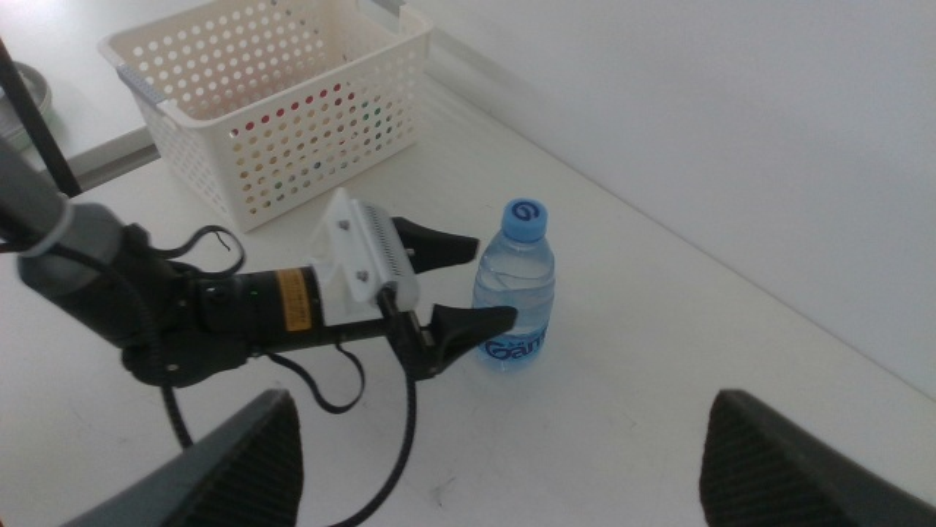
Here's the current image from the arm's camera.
gripper approach offset of the bottle at (515, 280) - 0.346 meters
the bottle at (515, 280) lateral offset from jaws - 0.028 meters right
